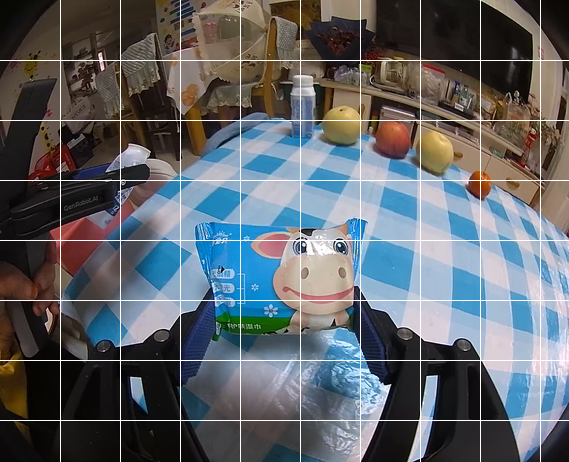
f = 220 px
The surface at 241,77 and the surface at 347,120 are 45.9 inches apart.
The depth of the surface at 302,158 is 14.3 inches.
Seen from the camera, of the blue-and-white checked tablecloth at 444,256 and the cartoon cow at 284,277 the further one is the blue-and-white checked tablecloth.
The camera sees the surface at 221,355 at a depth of 6.1 inches.
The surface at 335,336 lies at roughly 6.5 inches from the camera.
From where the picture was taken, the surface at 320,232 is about 4.4 inches away.
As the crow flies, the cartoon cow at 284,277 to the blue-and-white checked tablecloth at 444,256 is 8.7 inches.
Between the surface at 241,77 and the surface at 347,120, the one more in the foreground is the surface at 347,120.
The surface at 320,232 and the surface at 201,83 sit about 55.0 inches from each other.
